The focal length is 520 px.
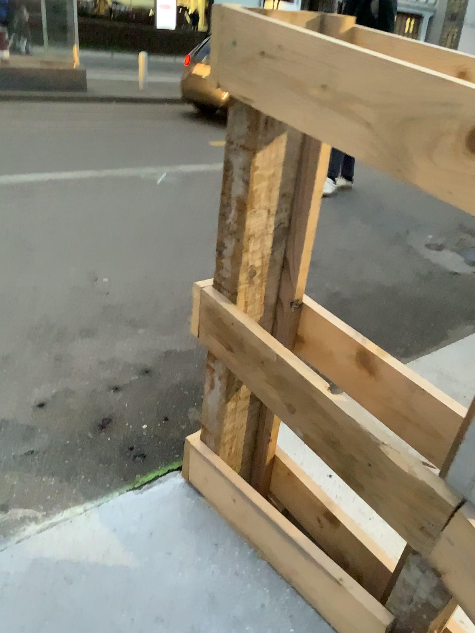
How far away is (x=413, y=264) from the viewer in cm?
311

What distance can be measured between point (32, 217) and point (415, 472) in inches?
127

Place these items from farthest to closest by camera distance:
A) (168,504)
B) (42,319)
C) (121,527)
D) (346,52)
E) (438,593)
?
(42,319), (168,504), (121,527), (438,593), (346,52)

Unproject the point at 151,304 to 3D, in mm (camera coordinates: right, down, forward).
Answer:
(-388, -25, 2375)

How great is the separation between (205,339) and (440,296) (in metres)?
1.89

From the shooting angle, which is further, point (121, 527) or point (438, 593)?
point (121, 527)

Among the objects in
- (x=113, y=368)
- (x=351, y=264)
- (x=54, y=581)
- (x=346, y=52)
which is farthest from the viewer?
(x=351, y=264)

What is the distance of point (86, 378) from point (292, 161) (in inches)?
44.9

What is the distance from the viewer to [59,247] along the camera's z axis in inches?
116

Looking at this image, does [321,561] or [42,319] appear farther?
[42,319]

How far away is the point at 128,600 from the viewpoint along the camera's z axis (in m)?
1.06

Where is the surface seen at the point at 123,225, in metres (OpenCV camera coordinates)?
(-0.73, -0.55, 3.38)

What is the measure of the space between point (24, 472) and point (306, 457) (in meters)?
0.76

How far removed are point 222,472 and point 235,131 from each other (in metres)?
0.76

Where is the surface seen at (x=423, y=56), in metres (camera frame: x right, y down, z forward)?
(0.28, -0.38, 0.78)

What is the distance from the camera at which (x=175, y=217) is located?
11.8 feet

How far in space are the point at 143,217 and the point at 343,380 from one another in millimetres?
2708

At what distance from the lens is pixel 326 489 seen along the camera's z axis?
4.69 ft

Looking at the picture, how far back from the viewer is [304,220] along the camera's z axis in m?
1.02

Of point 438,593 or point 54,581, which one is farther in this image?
point 54,581

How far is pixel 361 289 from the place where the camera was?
8.85ft

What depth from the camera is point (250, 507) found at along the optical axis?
3.83 feet

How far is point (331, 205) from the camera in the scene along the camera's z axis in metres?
4.02
